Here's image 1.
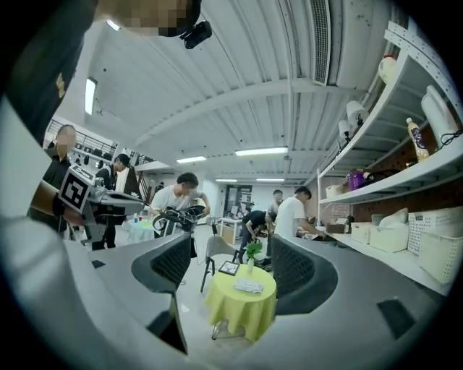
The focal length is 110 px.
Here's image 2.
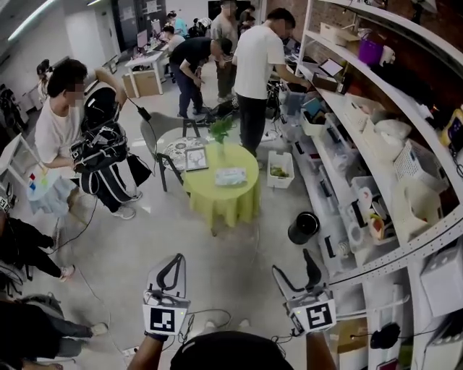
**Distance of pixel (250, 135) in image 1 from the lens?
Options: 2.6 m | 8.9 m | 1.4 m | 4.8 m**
2.6 m

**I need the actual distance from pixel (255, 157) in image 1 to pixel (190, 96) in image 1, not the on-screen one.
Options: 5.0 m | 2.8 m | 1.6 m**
2.8 m

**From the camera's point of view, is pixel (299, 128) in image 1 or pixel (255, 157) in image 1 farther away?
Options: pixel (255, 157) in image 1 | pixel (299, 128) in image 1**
pixel (255, 157) in image 1

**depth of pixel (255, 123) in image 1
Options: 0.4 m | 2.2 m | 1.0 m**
2.2 m

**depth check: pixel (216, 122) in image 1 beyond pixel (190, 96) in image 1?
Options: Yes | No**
Yes

